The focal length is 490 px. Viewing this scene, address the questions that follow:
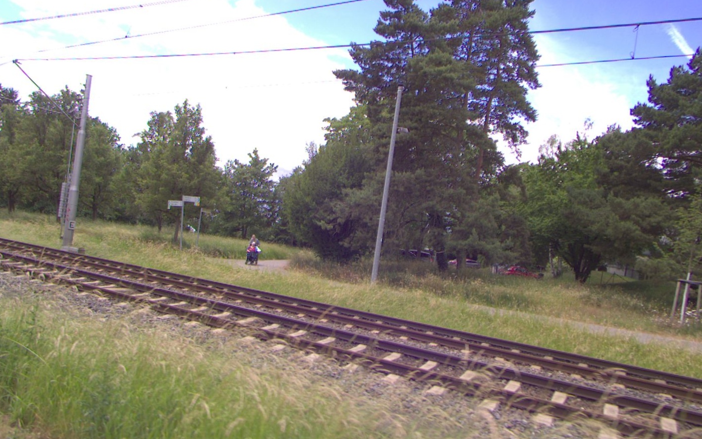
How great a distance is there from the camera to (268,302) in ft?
39.9

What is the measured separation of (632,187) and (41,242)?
30.6m

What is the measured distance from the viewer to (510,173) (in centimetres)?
3094

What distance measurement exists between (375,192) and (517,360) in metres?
15.4

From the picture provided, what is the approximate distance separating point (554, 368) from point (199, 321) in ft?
21.2

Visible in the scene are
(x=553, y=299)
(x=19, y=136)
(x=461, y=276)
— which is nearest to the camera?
(x=553, y=299)

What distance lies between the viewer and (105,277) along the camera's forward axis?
44.1 ft

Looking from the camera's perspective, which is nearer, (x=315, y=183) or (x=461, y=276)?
(x=461, y=276)

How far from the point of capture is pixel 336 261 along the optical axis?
87.1 feet

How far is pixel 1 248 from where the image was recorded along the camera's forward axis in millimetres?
18678

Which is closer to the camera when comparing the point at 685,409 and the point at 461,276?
the point at 685,409

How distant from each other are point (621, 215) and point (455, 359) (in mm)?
20205

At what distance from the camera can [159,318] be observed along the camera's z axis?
8.68m

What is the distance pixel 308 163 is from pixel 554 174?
25.9 meters

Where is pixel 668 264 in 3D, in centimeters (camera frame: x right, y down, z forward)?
(1394, 191, 2175)

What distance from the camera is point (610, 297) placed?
2317 cm

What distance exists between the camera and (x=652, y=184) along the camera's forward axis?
82.3ft

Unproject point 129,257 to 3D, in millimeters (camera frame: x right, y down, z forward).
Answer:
(-9641, 1621, 21166)

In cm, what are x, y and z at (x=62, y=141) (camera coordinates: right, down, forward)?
(-2262, -585, 3858)

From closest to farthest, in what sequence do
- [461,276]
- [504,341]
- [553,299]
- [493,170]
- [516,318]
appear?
1. [504,341]
2. [516,318]
3. [553,299]
4. [461,276]
5. [493,170]

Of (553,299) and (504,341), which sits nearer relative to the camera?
(504,341)

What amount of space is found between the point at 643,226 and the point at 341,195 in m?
14.9

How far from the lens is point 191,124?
32.5 m
